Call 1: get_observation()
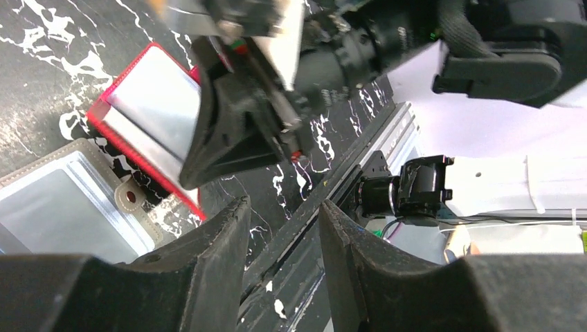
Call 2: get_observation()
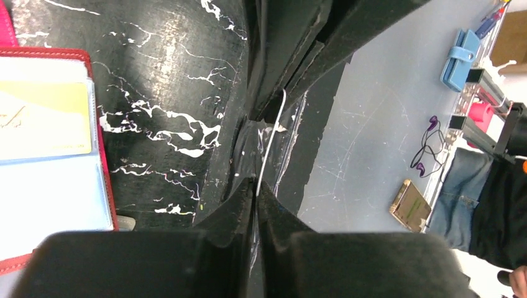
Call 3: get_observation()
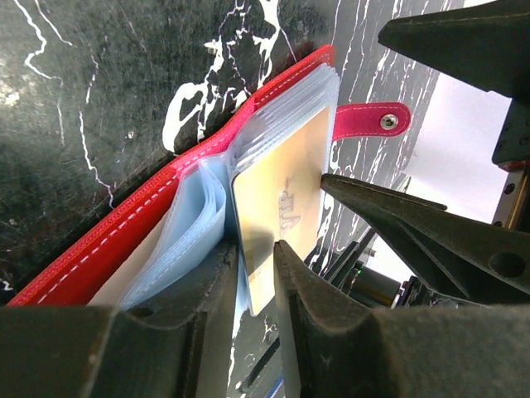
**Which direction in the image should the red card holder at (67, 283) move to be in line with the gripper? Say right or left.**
right

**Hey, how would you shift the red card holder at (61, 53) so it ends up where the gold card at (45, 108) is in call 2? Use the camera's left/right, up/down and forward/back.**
0.5 centimetres to the left, 4.2 centimetres down, 0.9 centimetres back

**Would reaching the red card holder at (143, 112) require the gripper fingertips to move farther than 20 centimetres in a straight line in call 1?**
no

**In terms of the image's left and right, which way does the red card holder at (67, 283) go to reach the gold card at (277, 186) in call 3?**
right

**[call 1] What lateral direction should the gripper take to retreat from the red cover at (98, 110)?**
right

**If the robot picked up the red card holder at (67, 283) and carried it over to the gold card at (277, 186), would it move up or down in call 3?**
up

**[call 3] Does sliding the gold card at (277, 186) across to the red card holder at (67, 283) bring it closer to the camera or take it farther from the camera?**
closer

